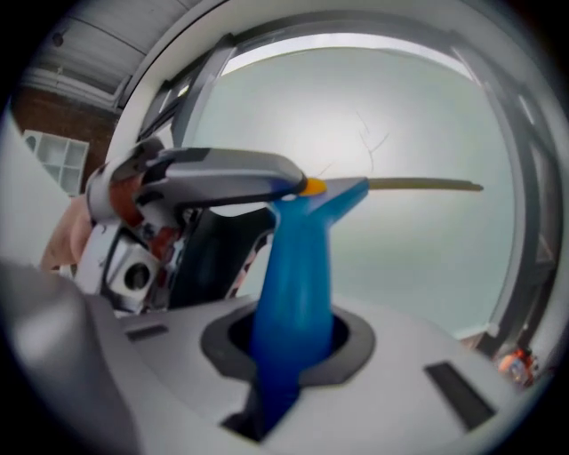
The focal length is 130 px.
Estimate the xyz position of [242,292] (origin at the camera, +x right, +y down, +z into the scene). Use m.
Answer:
(-0.168, 0.256, 0.452)

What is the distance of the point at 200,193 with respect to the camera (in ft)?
0.229

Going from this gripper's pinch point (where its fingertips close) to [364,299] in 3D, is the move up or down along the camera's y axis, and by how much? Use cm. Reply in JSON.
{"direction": "down", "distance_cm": 17.0}

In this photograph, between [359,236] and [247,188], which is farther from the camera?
[359,236]

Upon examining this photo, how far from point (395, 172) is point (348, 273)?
12.43 inches

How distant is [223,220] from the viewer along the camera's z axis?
11.3cm

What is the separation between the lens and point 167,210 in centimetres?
7.3

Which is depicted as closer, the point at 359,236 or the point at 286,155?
the point at 359,236

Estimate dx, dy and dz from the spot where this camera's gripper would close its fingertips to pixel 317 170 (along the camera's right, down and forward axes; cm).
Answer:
(9.7, -21.2, 26.4)

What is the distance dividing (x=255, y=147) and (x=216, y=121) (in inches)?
12.84

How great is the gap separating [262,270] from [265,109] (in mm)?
601

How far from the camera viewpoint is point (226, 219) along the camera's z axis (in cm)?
11.3

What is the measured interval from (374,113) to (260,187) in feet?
1.647

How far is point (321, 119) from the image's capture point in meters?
0.362

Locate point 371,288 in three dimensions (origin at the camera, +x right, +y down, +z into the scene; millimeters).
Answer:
(241, 185, 325)

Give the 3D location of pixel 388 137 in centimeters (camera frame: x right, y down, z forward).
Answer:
(30.2, -26.2, 30.2)

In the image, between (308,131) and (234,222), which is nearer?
(234,222)

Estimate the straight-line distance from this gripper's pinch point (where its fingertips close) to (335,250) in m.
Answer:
0.289

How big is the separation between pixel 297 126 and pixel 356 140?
195 mm

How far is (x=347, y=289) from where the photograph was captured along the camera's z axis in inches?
13.62

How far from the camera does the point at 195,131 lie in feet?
1.814

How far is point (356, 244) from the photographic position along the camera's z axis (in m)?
0.340

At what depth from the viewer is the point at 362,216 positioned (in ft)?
1.101

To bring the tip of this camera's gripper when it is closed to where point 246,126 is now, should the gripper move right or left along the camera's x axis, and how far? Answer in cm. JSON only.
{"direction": "left", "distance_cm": 15.4}

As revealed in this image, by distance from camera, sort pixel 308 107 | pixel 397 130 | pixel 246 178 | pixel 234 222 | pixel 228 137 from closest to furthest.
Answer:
pixel 246 178
pixel 234 222
pixel 397 130
pixel 308 107
pixel 228 137

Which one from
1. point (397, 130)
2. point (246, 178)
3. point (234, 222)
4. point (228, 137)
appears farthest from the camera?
point (228, 137)

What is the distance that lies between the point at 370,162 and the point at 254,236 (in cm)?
38.9
